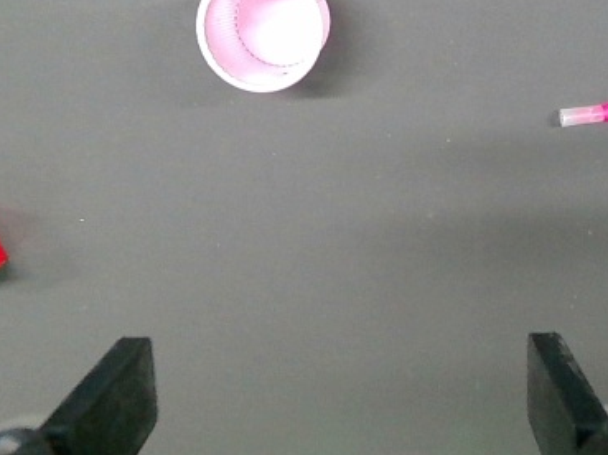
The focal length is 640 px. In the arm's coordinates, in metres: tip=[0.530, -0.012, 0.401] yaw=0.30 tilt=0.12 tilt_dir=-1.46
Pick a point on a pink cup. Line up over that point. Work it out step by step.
Pink cup: pixel (264, 20)
Going straight down, the gripper lands at: (382, 111)
Offset right in the image ≈ -0.099 m
Offset up in the image ≈ 0.082 m
Image right, in the arm's axes = (cos(yaw), sin(yaw)) = (cos(0.30), sin(0.30)) = (0.955, 0.296)
Image up, in the arm's axes = (-sin(yaw), cos(yaw)) = (-0.296, 0.955)
Move = offset right × image right + offset up × image up = -0.099 × (0.955, 0.296) + 0.082 × (-0.296, 0.955) = (-0.119, 0.049) m
New position = tip + move = (0.530, -0.012) + (-0.119, 0.049) = (0.411, 0.037) m
Length of the move = √((-0.119)² + 0.049²) = 0.129 m
Lined up already (within 0.02 m)? 0.129 ≥ 0.02, so no
